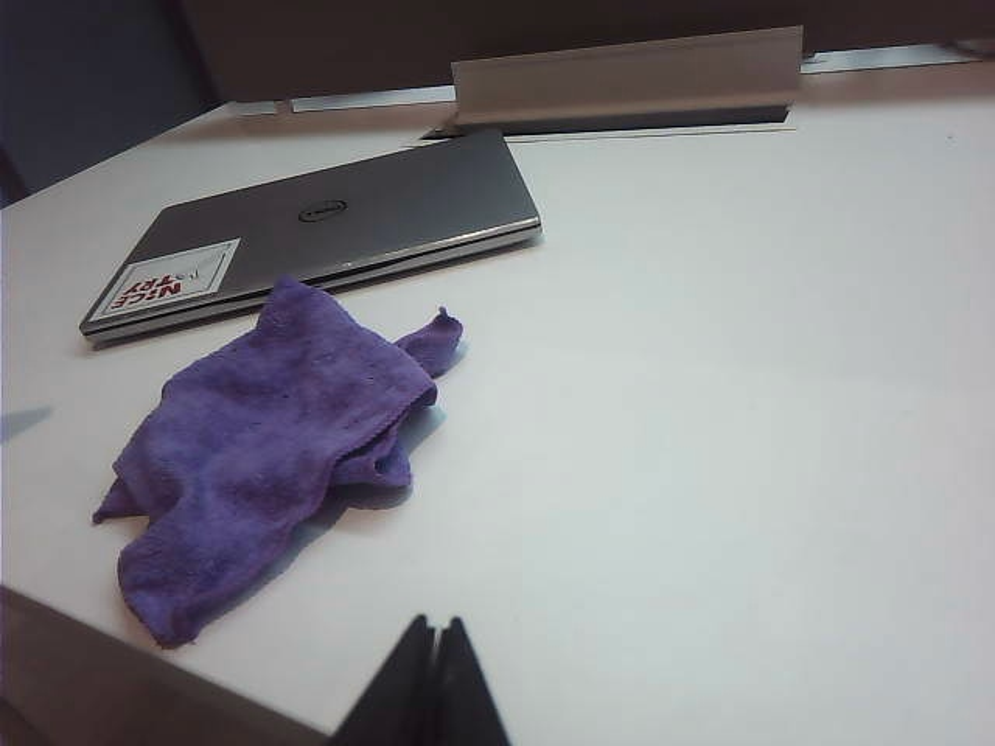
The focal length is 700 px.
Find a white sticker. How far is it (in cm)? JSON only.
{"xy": [171, 278], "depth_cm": 51.8}
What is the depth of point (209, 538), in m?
0.287
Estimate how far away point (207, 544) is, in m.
0.284
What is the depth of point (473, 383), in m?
0.371
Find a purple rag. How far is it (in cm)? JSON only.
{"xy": [288, 415], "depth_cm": 35.5}
